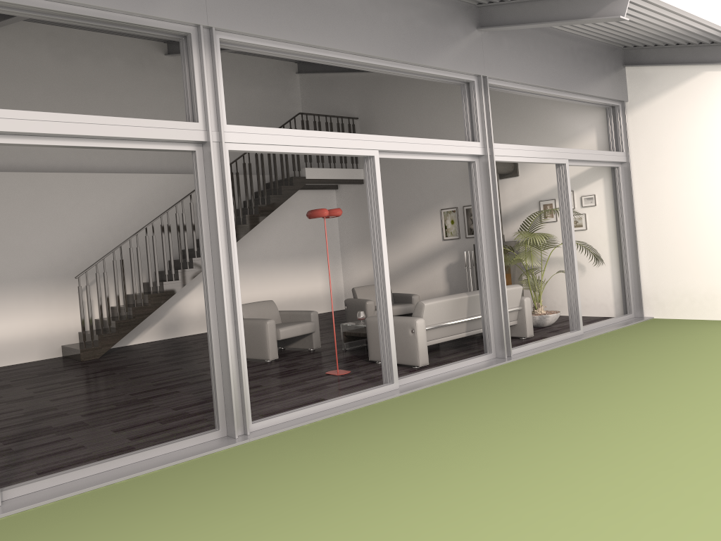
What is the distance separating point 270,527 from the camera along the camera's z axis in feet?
10.1

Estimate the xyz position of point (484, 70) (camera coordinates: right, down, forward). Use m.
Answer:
(1.34, -1.89, 6.74)

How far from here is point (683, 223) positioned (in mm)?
8364

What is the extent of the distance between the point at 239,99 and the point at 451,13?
8.14 meters

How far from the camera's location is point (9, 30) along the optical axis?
35.5 ft

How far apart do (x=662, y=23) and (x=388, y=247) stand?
6925 millimetres

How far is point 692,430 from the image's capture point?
3.96 meters

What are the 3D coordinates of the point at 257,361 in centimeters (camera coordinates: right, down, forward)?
(-133, 148, 805)

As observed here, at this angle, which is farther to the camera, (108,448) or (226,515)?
(108,448)

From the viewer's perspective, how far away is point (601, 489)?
319 cm

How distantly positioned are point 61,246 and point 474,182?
7.07 metres

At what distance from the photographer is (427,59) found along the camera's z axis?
20.2ft

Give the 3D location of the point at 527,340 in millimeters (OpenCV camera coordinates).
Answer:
(2089, 1182, 7828)

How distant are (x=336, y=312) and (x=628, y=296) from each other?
633 centimetres

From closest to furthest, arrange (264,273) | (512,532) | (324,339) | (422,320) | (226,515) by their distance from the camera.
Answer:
(512,532) < (226,515) < (422,320) < (324,339) < (264,273)

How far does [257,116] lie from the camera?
13961mm

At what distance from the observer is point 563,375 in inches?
228

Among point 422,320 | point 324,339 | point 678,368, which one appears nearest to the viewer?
point 678,368

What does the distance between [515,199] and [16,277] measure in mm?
8081

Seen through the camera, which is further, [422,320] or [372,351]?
[372,351]

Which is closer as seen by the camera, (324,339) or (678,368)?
(678,368)

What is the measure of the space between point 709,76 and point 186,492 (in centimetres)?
788

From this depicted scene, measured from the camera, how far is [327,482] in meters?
3.62
